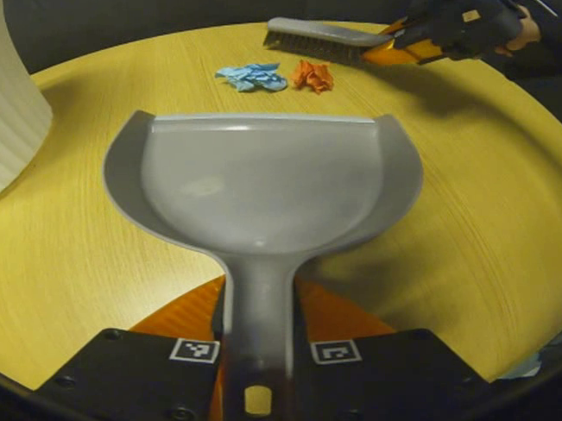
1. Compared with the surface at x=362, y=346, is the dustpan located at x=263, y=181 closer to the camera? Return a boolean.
false
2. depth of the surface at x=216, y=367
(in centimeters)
I'd estimate 6.8 centimeters.
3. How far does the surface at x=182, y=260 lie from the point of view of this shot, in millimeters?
Looks like 180 millimeters.
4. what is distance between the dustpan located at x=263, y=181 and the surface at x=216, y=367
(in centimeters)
Estimated: 14.4 centimeters.
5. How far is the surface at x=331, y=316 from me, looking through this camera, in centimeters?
About 10.5 centimeters.
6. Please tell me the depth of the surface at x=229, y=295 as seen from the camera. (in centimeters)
11.5 centimeters from the camera.
